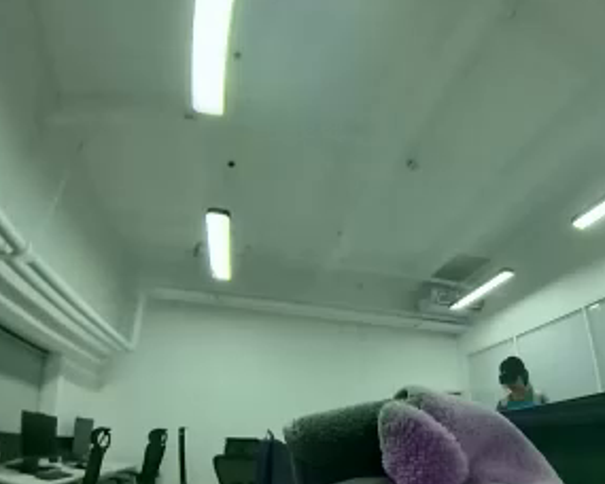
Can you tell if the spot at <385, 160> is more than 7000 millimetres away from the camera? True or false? False
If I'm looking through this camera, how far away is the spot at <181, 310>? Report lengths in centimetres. Approximately 499.4 centimetres
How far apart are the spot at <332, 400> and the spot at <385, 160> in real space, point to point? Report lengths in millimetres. Approximately 3530 millimetres
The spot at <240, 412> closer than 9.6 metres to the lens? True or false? True
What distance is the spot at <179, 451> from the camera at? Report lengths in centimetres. Approximately 370.1 centimetres
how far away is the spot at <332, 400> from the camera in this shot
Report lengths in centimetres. Approximately 461.7 centimetres
